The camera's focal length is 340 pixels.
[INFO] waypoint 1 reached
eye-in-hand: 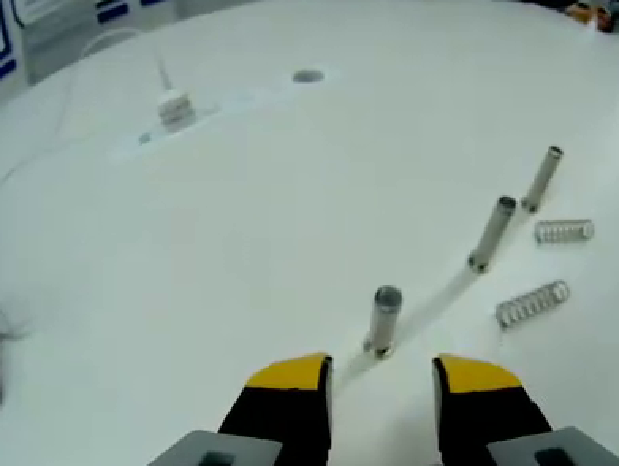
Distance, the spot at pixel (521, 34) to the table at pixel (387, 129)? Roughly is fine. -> Straight line: 59 cm.
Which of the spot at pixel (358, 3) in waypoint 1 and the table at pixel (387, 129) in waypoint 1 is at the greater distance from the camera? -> Probably the spot at pixel (358, 3) in waypoint 1.
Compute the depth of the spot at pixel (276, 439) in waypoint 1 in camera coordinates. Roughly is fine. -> 7 cm or so.
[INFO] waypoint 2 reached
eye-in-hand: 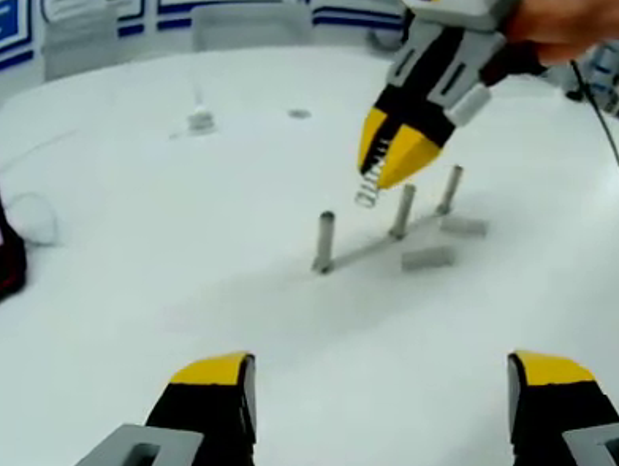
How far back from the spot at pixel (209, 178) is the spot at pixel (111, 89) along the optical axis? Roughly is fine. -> I'd say 24 cm.
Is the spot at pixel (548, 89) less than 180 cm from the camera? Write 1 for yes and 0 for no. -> 1
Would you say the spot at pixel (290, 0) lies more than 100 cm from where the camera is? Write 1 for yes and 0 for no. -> 1
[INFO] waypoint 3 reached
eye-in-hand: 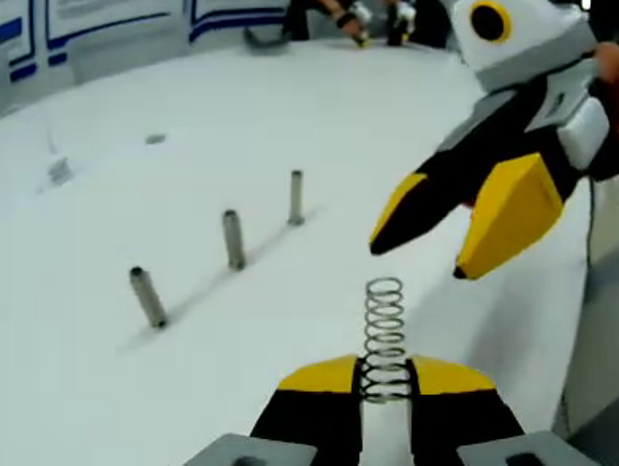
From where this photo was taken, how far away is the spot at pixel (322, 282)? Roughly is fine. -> Roughly 28 cm.
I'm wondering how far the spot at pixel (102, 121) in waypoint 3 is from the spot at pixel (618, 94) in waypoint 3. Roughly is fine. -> 74 cm
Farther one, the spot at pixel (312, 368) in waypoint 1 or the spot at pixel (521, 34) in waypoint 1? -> That would be the spot at pixel (521, 34) in waypoint 1.
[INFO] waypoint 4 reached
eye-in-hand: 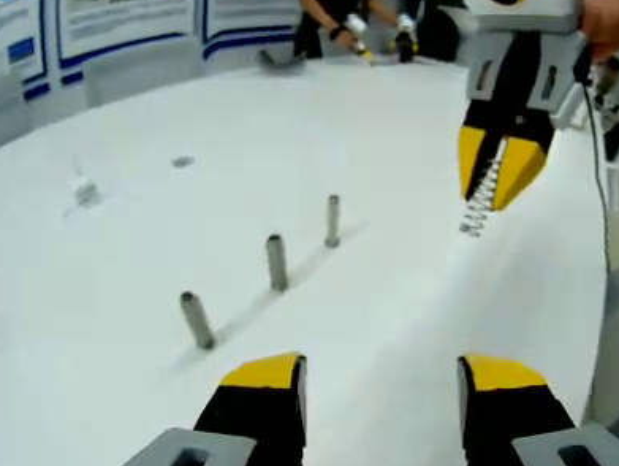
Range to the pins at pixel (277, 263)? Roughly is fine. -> Roughly 28 cm from the viewpoint.
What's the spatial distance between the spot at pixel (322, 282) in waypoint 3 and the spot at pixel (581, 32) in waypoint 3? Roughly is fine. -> Straight line: 26 cm.
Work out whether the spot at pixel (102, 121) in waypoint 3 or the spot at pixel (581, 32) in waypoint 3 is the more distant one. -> The spot at pixel (102, 121) in waypoint 3 sits farther back.
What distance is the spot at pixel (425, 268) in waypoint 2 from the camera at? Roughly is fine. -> The spot at pixel (425, 268) in waypoint 2 sits about 29 cm away.
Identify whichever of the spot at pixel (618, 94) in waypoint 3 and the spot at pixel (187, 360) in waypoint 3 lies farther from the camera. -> The more distant is the spot at pixel (187, 360) in waypoint 3.
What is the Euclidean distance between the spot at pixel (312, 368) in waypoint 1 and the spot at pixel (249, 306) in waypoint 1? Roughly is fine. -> My estimate is 10 cm.
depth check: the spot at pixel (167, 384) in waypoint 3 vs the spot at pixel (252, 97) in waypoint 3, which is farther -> The spot at pixel (252, 97) in waypoint 3 sits farther back.
